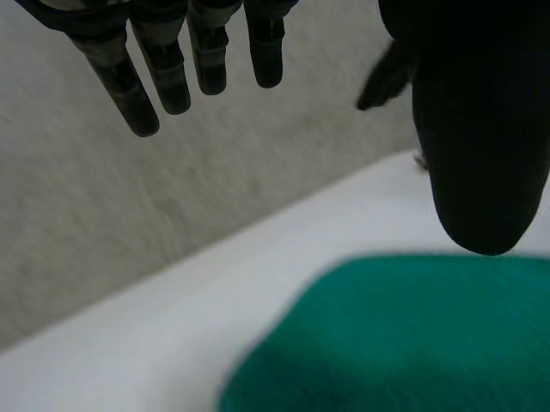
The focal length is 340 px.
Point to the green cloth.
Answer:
(404, 336)

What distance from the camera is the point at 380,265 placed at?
339 mm

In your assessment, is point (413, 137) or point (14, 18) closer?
point (14, 18)

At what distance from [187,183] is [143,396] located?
42.2 cm

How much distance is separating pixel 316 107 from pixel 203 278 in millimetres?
491

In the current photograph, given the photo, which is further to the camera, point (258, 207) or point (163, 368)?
point (258, 207)

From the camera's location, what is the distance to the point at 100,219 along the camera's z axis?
568 mm

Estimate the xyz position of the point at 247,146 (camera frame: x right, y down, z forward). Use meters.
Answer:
(-0.060, -0.130, 0.702)

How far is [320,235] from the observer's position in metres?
0.50

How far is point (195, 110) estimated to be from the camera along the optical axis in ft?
2.11

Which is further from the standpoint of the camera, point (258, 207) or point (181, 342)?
point (258, 207)

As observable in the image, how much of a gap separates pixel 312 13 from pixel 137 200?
0.58m

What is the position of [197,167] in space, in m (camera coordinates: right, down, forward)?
(-0.151, -0.079, 0.650)

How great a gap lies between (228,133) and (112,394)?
1.638ft

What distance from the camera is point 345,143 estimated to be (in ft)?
2.74

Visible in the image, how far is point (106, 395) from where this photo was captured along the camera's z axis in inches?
11.71

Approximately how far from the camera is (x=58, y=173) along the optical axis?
21.08 inches

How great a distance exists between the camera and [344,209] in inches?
22.97
